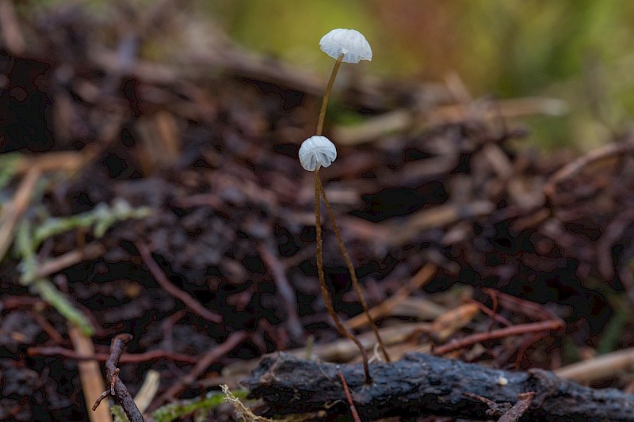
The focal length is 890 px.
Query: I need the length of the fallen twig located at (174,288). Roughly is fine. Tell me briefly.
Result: About 18 millimetres, I think.
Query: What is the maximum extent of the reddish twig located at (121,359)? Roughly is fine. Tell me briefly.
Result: 25 millimetres, roughly.
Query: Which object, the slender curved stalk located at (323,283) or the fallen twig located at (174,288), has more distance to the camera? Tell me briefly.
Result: The fallen twig.
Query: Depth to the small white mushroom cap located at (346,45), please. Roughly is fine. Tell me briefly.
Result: About 110 millimetres from the camera.
